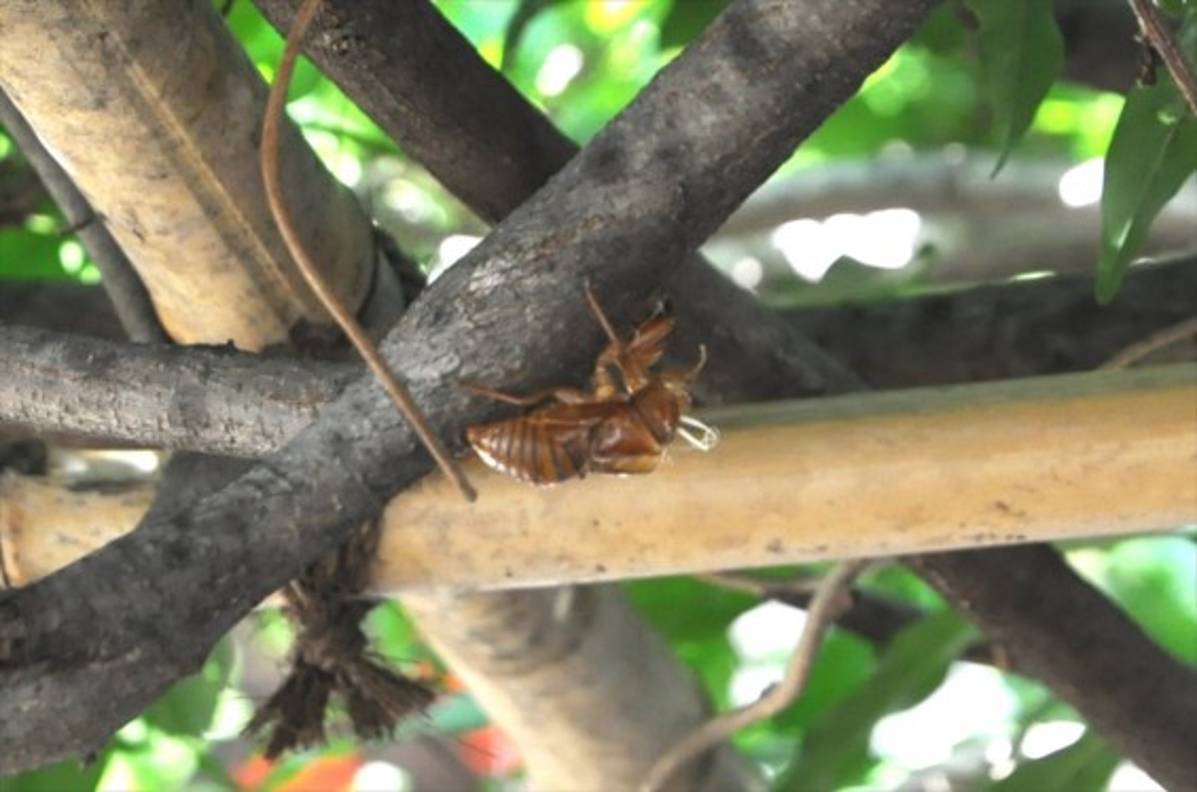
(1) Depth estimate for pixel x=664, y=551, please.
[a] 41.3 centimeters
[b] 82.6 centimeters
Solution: a
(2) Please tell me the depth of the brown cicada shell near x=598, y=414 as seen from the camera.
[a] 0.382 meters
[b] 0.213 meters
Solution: a
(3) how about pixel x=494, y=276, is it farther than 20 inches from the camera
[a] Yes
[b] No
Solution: b
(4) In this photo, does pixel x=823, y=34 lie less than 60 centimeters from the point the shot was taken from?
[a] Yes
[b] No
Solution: a
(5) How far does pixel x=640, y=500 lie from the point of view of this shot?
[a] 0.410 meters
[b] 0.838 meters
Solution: a
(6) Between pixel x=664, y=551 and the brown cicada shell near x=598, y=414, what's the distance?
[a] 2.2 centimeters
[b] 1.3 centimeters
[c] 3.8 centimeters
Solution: c
